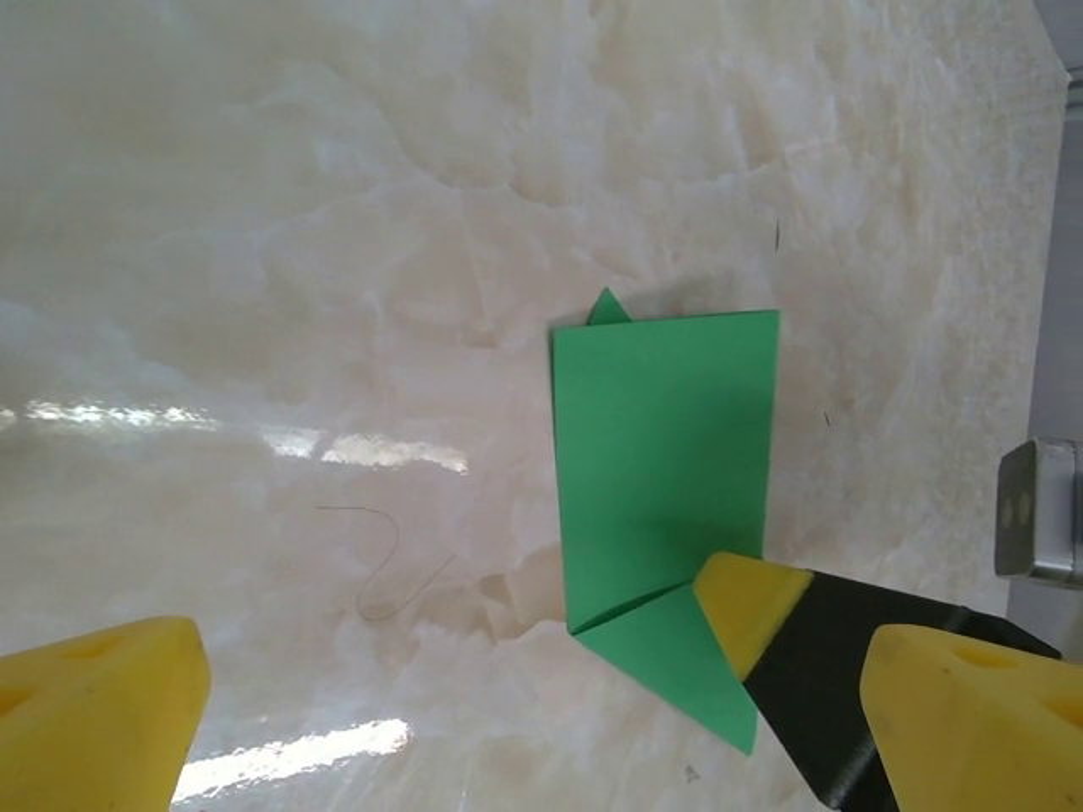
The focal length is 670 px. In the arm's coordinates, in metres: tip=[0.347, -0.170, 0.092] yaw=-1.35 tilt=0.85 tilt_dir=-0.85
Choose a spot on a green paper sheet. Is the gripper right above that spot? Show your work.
Green paper sheet: at (664, 401)
Going straight down, the gripper lands at: (289, 540)
Offset right in the picture ≈ 0.123 m
Offset up in the picture ≈ 0.026 m
Picture right, in the arm's axes = (cos(yaw), sin(yaw)) = (cos(-1.35), sin(-1.35)) = (0.219, -0.976)
Picture up, in the arm's axes = (-sin(yaw), cos(yaw)) = (0.976, 0.219)
Move = offset right · picture right + offset up · picture up = 0.123 · (0.219, -0.976) + 0.026 · (0.976, 0.219) = (0.052, -0.114) m
Goal = tip + move = (0.347, -0.170) + (0.052, -0.114) = (0.399, -0.284) m
Distance to move = √(0.052² + (-0.114)²) = 0.125 m
Lined up (within 0.02 m)? 0.125 ≥ 0.02, so no
